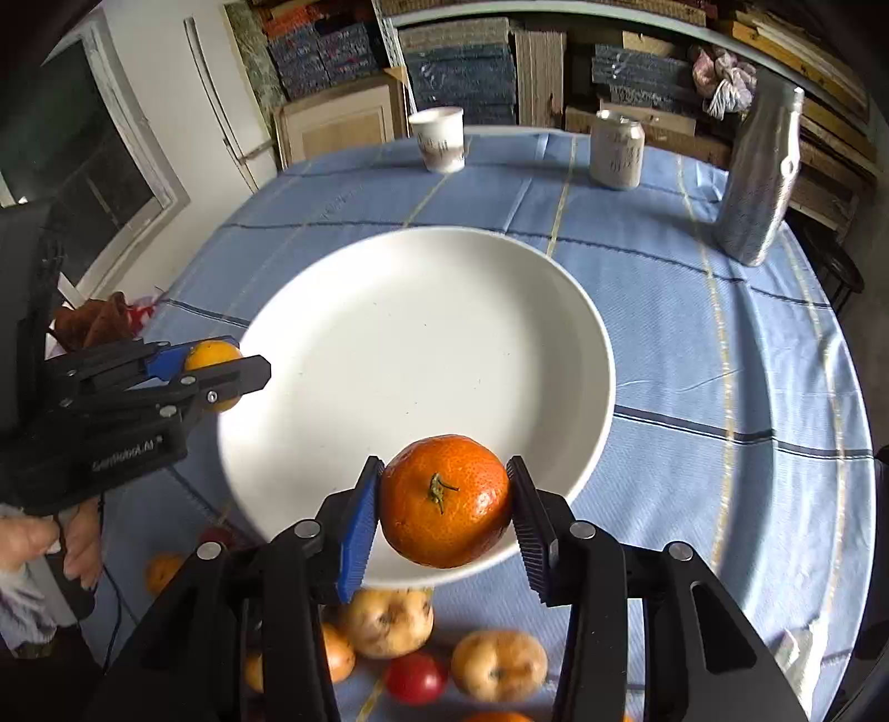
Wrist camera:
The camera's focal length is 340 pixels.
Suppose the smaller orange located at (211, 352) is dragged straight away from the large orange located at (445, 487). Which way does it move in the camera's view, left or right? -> Left.
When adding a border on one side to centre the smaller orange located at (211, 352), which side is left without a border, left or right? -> Right.
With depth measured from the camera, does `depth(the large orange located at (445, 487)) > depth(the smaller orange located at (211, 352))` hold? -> No.
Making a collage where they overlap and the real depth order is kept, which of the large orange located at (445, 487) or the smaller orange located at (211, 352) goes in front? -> The large orange.
